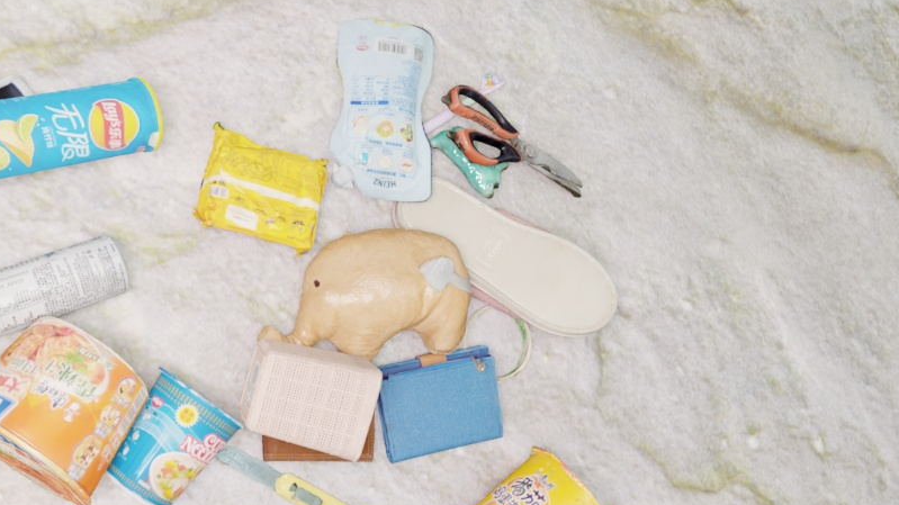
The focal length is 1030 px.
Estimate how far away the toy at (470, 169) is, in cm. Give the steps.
Edges: (436, 134), (494, 194)
Physical span ≈ 9.2 cm
Span in the image = √((494 - 436)² + (194 - 134)²) = 83 px
Depth = focal length × physical span / span in the image = 1030 × 9.2 / 83 = 114.2 cm
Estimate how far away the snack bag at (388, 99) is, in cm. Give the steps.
Edges: (385, 21), (380, 199)
Physical span ≈ 18.9 cm
Span in the image = √((385 - 380)² + (199 - 21)²) = 178 px
Depth = focal length × physical span / span in the image = 1030 × 18.9 / 178 = 109.4 cm
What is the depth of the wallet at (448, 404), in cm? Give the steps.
Edges: (378, 415), (498, 390)
Physical span ≈ 13.0 cm
Span in the image = √((498 - 378)² + (415 - 390)²) = 123 px
Depth = focal length × physical span / span in the image = 1030 × 13.0 / 123 = 108.9 cm
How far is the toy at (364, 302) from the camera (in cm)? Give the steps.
Edges: (260, 331), (465, 331)
Physical span ≈ 20.9 cm
Span in the image = 465 - 260 = 205 px
Depth = focal length × physical span / span in the image = 1030 × 20.9 / 205 = 105.0 cm
